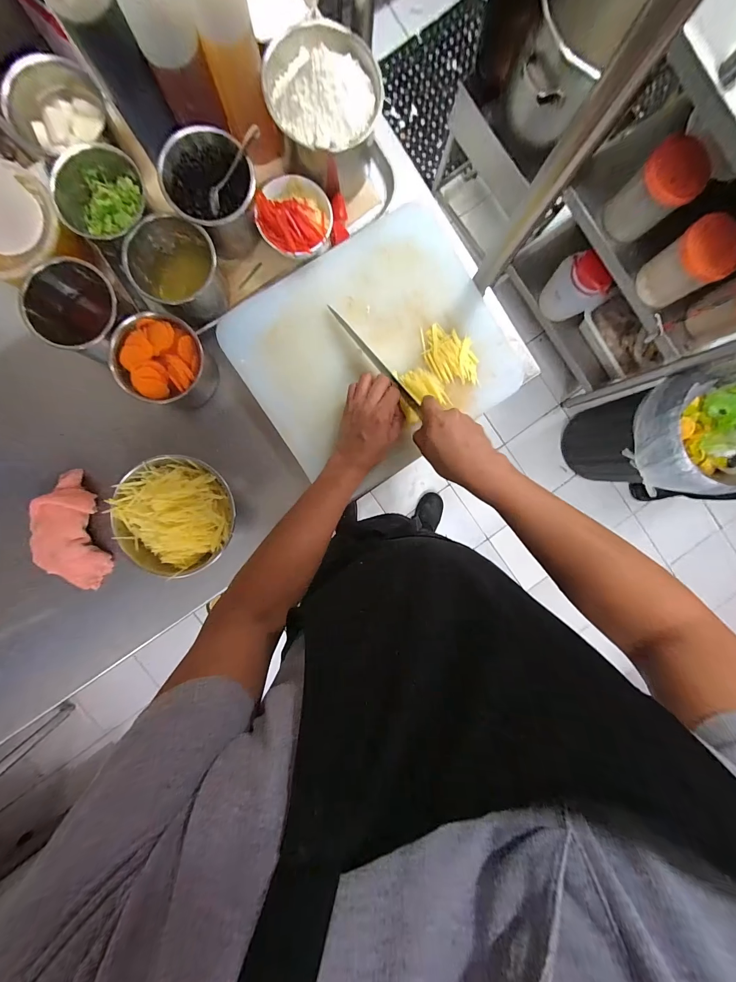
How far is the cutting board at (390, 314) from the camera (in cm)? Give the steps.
Edges: (267, 417), (476, 288)
Physical size ~ 39.2 cm
Apparent size = sqrt((476 - 267)**2 + (417 - 288)**2) = 246 px
Focal length ~ 330 px
Distance = focal length * physical size / apparent size = 330 * 39.2 / 246 = 52.6 cm
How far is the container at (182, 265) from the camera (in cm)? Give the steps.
Edges: (175, 215), (175, 317)
Physical size ~ 15.0 cm
Apparent size = 317 - 215 = 102 px
Distance = focal length * physical size / apparent size = 330 * 15.0 / 102 = 48.5 cm
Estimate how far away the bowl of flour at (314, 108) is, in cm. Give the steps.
Edges: (294, 25), (355, 195)
Physical size ~ 25.2 cm
Apparent size = sqrt((355 - 294)**2 + (195 - 25)**2) = 181 px
Distance = focal length * physical size / apparent size = 330 * 25.2 / 181 = 45.9 cm
